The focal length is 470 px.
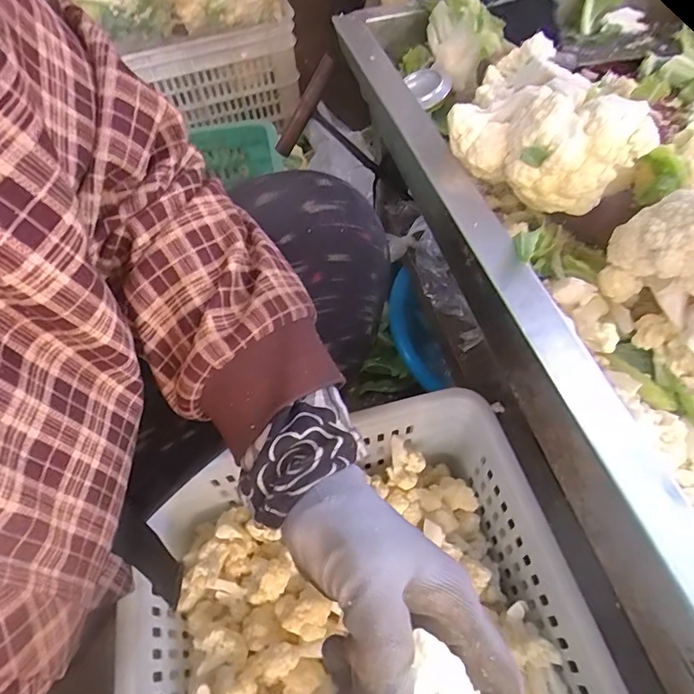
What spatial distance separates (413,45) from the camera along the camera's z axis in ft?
1.817

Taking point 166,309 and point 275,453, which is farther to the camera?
point 166,309

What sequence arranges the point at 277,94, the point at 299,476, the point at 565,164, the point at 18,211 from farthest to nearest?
the point at 277,94, the point at 565,164, the point at 299,476, the point at 18,211

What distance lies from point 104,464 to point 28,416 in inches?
2.01

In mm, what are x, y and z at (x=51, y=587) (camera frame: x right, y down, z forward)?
(-124, 101, 197)

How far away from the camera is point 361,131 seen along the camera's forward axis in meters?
0.917

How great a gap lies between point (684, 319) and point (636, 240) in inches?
2.24

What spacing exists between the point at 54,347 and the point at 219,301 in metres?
0.080

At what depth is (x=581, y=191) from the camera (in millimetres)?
321

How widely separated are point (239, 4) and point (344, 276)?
32.81 inches

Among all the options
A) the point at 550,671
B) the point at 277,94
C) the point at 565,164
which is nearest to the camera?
the point at 565,164

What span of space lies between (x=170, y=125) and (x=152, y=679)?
1.360 ft

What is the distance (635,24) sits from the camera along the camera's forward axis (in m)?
0.450

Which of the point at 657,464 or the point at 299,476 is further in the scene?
the point at 657,464

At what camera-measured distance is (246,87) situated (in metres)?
1.045

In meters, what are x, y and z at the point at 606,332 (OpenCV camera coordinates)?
(0.172, -0.010, 0.311)

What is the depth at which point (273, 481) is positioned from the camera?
0.739 ft

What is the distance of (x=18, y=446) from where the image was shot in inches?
7.24

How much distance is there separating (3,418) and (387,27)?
615 mm

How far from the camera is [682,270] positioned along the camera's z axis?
274 mm

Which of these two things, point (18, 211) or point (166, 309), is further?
point (166, 309)

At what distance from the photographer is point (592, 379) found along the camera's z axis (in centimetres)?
27.1

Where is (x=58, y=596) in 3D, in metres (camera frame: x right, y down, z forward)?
(-0.123, 0.106, 0.200)
